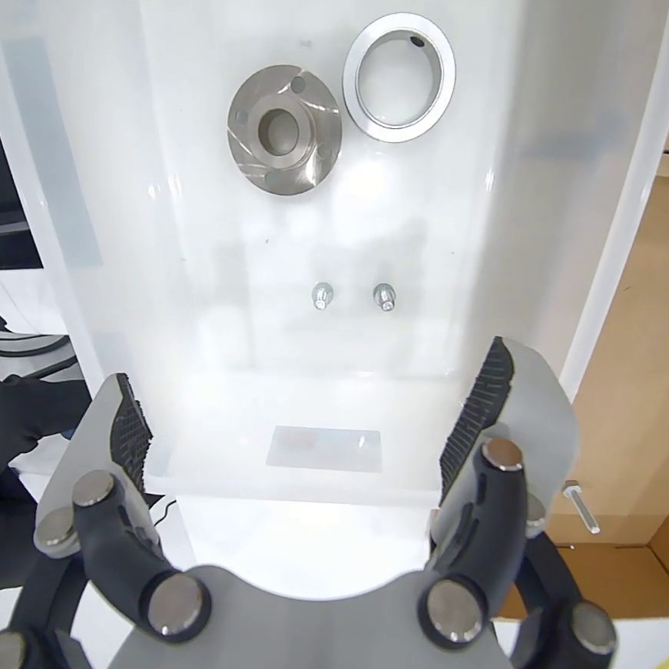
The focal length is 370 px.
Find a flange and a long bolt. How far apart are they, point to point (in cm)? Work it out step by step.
Flange: pixel (284, 130), depth ~ 16.7 cm
Long bolt: pixel (582, 506), depth ~ 27.2 cm
Difference in the image plane ~ 31.0 cm
Depth difference = 27.2 - 16.7 = 10.5 cm
Distance = sqrt(difference in the image plane**2 + depth difference**2) = sqrt(31.0**2 + 10.5**2) = 32.7 cm
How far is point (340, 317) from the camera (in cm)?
23.2
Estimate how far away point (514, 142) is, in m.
0.171
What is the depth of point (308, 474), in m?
0.186
